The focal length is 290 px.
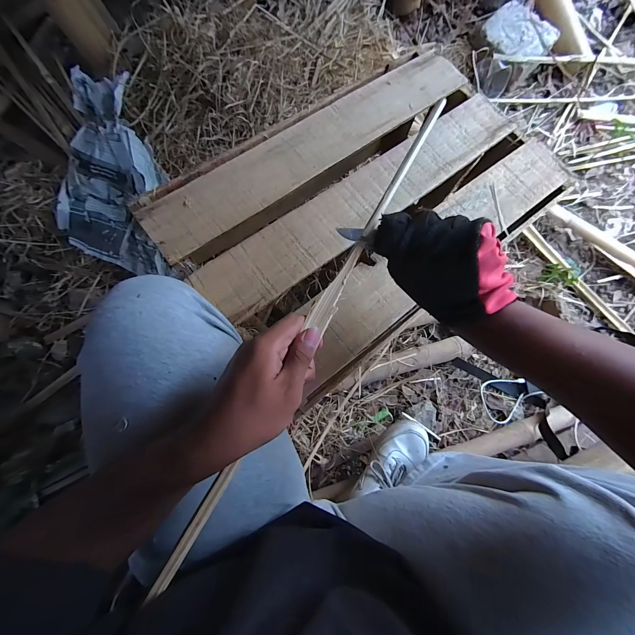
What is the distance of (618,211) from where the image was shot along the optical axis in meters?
0.876

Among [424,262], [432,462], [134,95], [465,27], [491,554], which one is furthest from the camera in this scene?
[465,27]

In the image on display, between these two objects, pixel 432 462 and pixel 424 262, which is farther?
pixel 432 462

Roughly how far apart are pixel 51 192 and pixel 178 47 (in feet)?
1.690

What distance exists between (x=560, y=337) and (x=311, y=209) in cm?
32.2

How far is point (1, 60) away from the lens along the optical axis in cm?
89.5

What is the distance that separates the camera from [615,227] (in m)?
0.855

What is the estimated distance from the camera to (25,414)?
29.55 inches

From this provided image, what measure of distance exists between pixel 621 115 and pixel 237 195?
128.8 cm

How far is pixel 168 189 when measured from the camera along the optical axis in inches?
16.52

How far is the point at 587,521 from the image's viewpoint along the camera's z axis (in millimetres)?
296

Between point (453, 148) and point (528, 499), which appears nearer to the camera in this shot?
point (528, 499)

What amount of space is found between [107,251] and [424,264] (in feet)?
2.946

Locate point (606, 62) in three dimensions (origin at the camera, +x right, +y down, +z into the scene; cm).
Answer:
(95.3, -84.0, 96.9)

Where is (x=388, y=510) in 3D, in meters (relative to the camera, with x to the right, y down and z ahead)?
(0.100, 0.271, 0.413)

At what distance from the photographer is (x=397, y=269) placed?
0.923 ft

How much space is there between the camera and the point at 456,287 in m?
0.258

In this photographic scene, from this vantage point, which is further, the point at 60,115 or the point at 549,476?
the point at 60,115

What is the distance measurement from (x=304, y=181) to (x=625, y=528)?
1.766 feet

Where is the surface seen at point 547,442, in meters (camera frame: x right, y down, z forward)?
(0.530, 0.289, 0.678)

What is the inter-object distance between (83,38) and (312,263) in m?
1.038

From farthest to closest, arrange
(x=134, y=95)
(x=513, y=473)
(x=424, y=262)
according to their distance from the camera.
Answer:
1. (x=134, y=95)
2. (x=513, y=473)
3. (x=424, y=262)

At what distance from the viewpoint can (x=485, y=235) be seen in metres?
0.242
